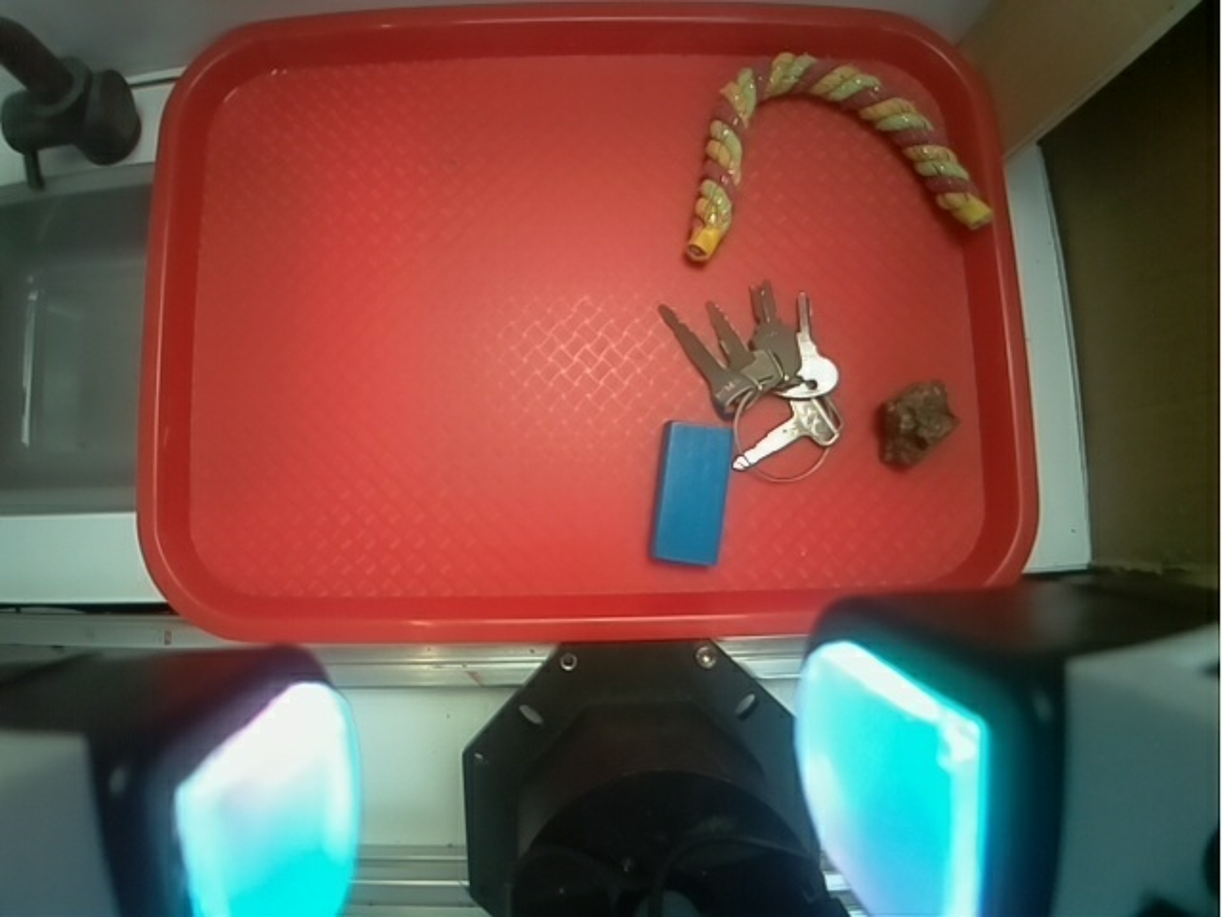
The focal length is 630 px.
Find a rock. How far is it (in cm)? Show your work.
Position in the image: (917, 423)
Edges: (881, 441), (950, 407)
Size in pixels = sqrt((950 - 881)**2 + (441 - 407)**2) = 77 px
True size ~ 3.5 cm
Depth = focal length * true size / size in pixels = 630 * 3.5 / 77 = 28.6 cm
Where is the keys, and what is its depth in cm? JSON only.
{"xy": [764, 373], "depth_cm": 29.6}
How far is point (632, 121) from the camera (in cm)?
31.3
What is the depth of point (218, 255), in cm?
30.6
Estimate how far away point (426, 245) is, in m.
0.31
